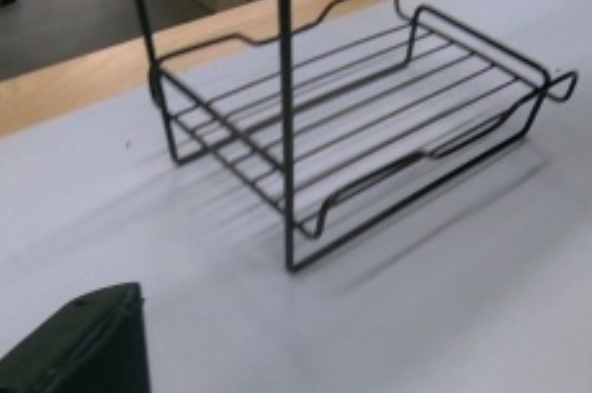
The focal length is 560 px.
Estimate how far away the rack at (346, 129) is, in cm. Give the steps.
Physical size ~ 23.4 cm
Edges: (163, 119), (528, 126)
Size in pixels = sqrt((528 - 163)**2 + (126 - 119)**2) = 365 px
Distance from the camera = focal length * physical size / size in pixels = 560 * 23.4 / 365 = 35.9 cm
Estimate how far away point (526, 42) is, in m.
0.443
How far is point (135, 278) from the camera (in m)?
0.267
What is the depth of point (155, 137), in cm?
33.7
